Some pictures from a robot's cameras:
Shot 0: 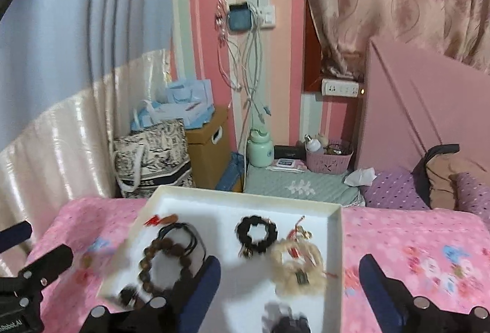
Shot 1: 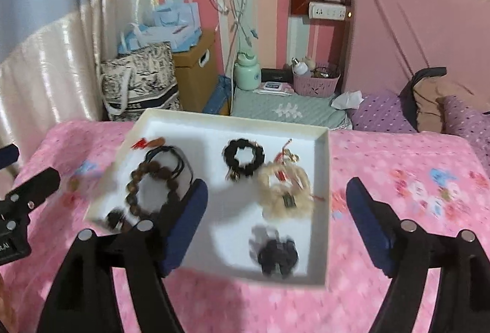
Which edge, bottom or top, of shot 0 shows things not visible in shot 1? Top.
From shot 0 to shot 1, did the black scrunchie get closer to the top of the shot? Yes.
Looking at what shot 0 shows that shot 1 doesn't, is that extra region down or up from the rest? Up.
